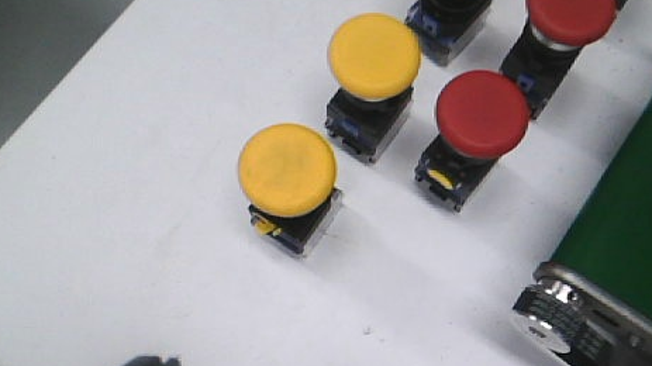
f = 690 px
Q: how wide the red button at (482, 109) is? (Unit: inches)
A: 1.5 in
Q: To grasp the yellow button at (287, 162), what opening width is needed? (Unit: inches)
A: 1.5 in
